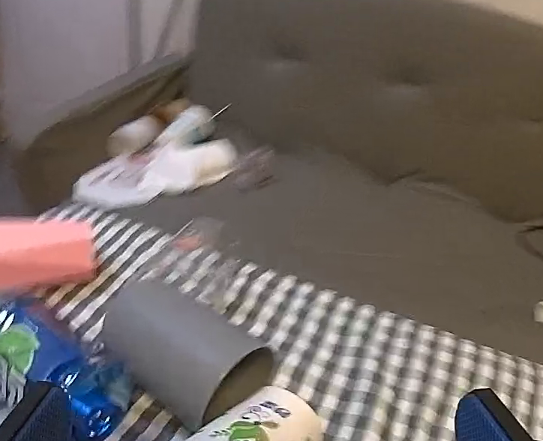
Compute the depth difference, point (326, 19) minus point (271, 266). Reply in plain English.
Taking point (271, 266) as the reference, point (326, 19) is farther away by 25.4 cm.
What's the camera depth reading for point (250, 95)? Reply in plain English.
The picture puts point (250, 95) at a depth of 115.0 cm.
Need depth of point (184, 364) from the camera. Reply in plain English.
From where the picture was taken, point (184, 364) is about 25.2 cm away.
Looking at this photo, is point (208, 202) farther from the camera than point (256, 39)? Return a boolean.
false
What distance is point (223, 22) from the camera at? Reply in plain English.
The camera depth at point (223, 22) is 112.7 cm.
What is the distance between point (326, 19) and point (250, 95), measured point to point? Reply in plain English.
The real-world distance between point (326, 19) and point (250, 95) is approximately 27.5 cm.
